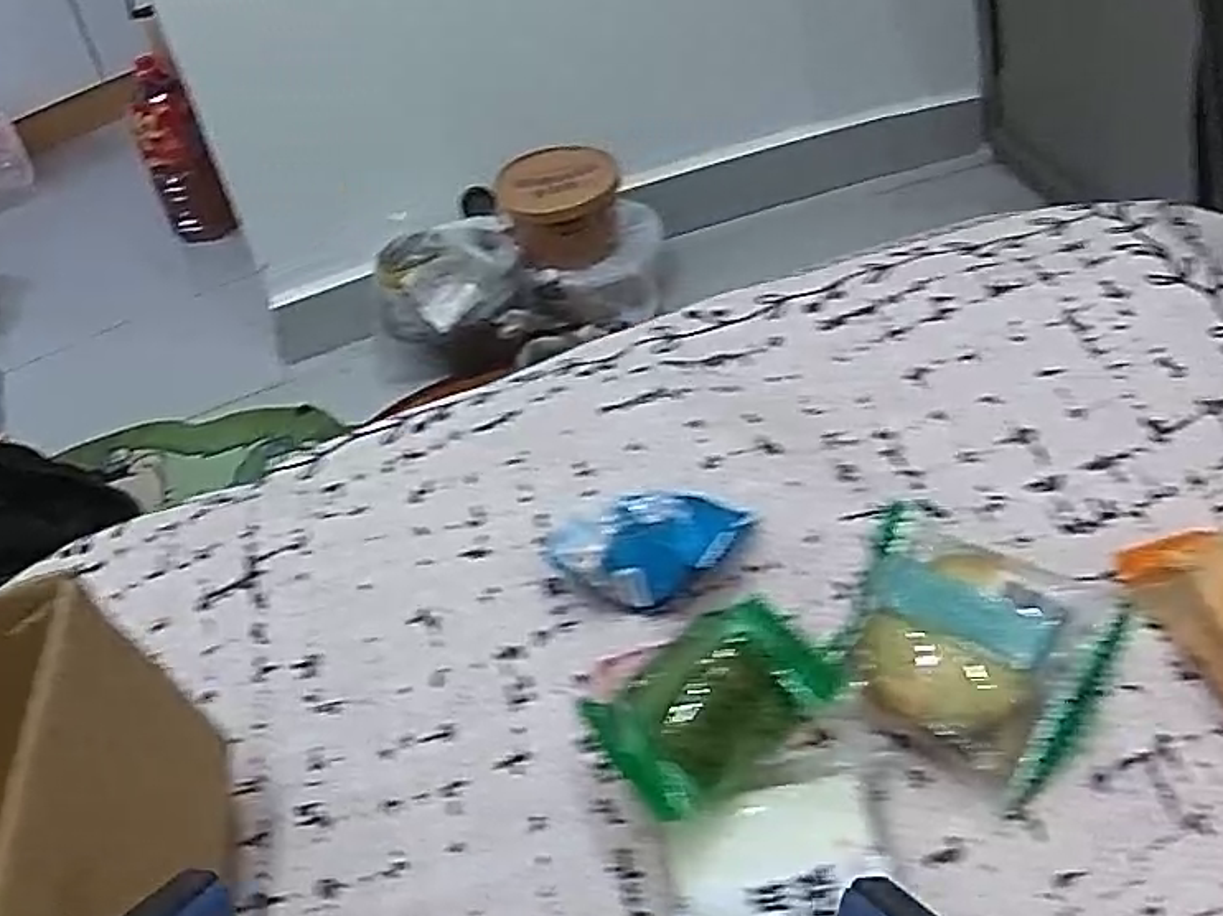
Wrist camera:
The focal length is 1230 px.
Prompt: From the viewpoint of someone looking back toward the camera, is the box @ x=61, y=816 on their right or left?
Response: Right.

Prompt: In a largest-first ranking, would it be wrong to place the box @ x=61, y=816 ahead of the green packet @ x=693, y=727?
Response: No.

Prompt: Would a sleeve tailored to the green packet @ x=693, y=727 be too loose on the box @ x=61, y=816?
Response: No.

